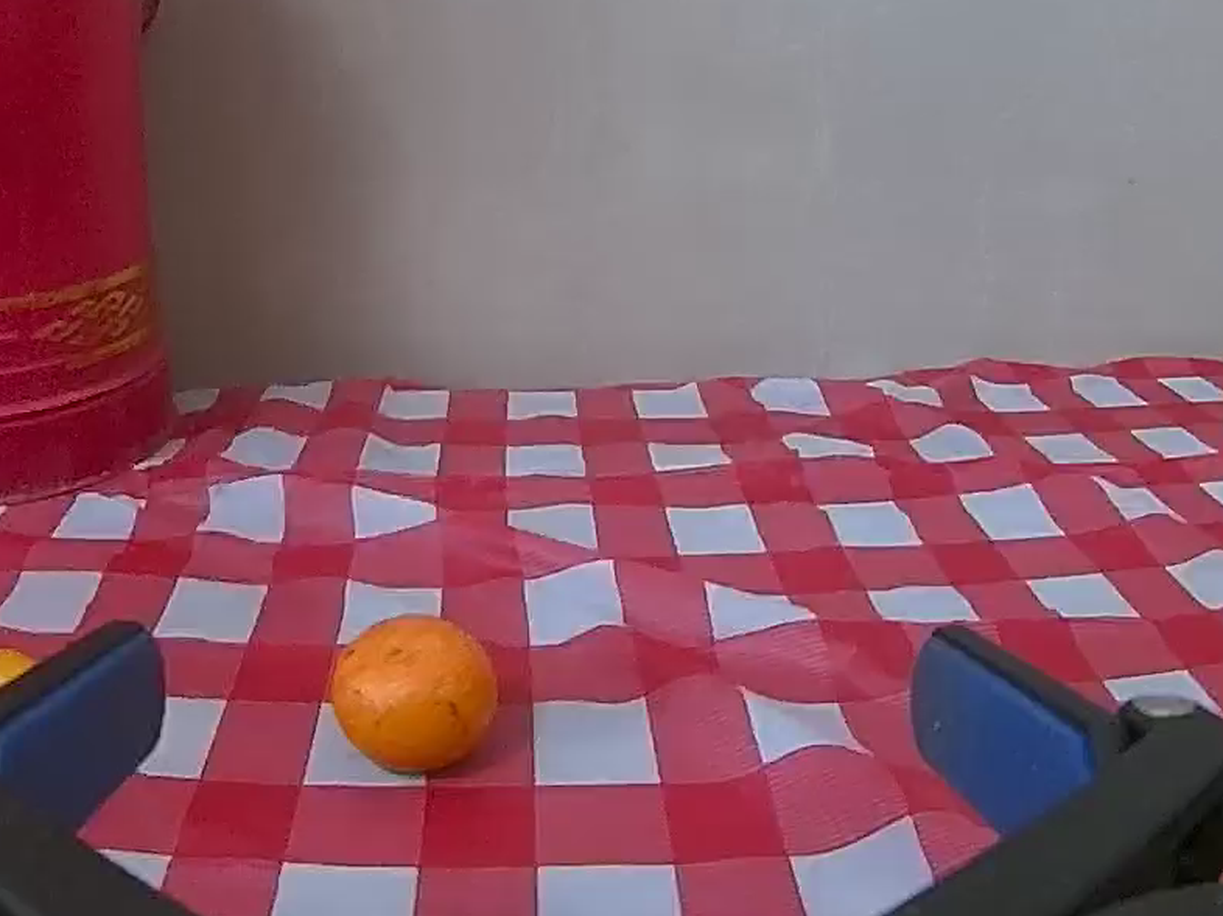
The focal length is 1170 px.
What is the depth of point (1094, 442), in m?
0.462
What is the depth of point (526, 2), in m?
0.507
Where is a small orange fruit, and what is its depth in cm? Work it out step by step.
Position in the image: (411, 692)
Endpoints: (354, 746), (477, 640)
Apparent size = √((477 − 354)² + (746 − 640)²) = 162 px
Actual size ≈ 3.9 cm
Distance from the camera = focal length × actual size ÷ apparent size = 1170 × 3.9 ÷ 162 = 28.2 cm
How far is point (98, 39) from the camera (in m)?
0.401
